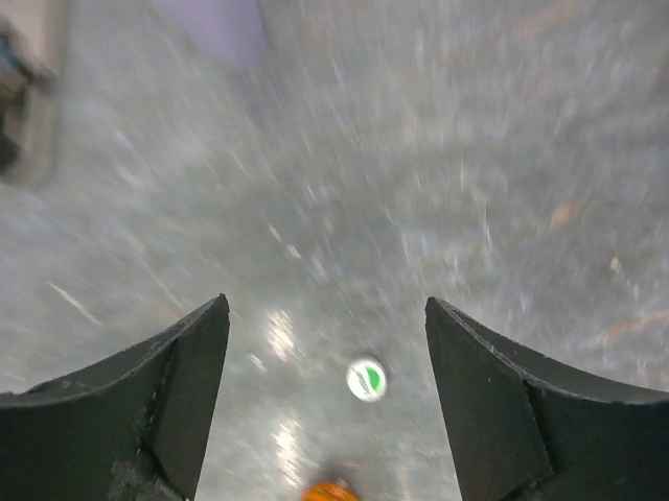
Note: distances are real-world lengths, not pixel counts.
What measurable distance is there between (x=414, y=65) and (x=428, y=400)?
29.7cm

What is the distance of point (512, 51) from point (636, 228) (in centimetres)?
18.2

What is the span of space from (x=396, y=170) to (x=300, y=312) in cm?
15.3

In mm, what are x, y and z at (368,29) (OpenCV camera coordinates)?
(34, -209, 383)

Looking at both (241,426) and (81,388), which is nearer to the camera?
(81,388)

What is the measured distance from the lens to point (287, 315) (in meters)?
0.37

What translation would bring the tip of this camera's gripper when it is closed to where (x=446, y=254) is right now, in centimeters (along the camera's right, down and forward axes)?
(10.0, -1.8, 20.0)

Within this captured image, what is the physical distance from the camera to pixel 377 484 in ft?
1.11

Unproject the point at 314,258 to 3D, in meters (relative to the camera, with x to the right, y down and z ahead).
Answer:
(-0.017, 0.006, 0.370)

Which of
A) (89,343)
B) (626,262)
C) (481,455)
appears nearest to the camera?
(481,455)

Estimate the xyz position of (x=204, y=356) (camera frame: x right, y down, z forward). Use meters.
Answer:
(-0.038, 0.031, 0.120)

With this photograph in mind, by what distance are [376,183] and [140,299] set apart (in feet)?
0.83

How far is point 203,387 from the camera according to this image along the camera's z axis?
0.391ft

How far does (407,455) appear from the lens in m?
0.34

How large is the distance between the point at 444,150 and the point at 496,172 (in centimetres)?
4.7

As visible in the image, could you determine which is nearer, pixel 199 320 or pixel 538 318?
pixel 199 320

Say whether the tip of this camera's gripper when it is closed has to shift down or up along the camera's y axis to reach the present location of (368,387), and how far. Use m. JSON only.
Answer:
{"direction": "down", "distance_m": 0.093}

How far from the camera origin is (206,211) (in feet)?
1.29

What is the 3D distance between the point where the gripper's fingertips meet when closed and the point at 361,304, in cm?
21.2

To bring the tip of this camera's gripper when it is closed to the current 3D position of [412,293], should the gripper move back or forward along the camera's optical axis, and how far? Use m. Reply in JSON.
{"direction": "forward", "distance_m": 0.202}

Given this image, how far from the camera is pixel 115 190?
0.41m

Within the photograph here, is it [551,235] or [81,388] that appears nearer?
[81,388]

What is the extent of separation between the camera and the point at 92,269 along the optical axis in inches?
16.09

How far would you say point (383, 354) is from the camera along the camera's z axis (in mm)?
350

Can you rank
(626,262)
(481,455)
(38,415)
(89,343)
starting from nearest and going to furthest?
(38,415)
(481,455)
(626,262)
(89,343)

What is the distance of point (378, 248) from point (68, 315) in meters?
0.32

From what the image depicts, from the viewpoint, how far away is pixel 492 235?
344mm
